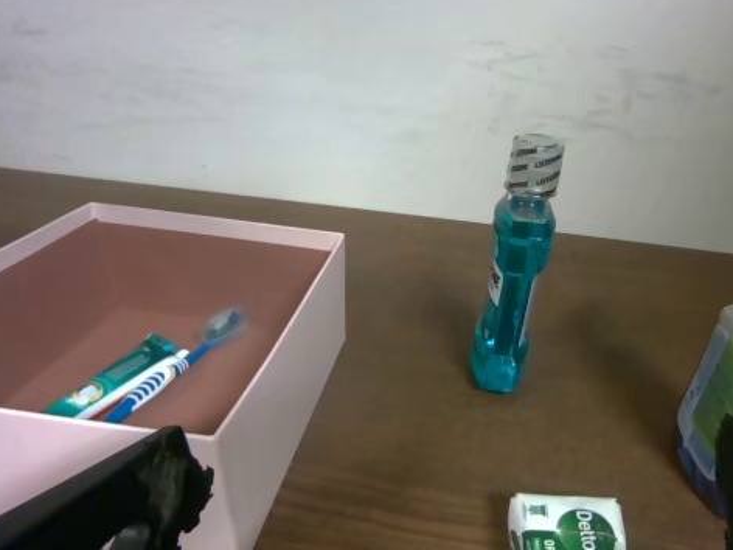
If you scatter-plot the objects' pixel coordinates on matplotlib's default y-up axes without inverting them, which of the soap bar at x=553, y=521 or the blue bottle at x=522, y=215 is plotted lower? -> The blue bottle
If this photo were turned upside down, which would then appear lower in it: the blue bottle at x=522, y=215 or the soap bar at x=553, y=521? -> The blue bottle
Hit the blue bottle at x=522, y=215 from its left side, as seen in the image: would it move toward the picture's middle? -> No
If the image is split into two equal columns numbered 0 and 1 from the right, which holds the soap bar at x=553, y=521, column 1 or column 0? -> Column 0
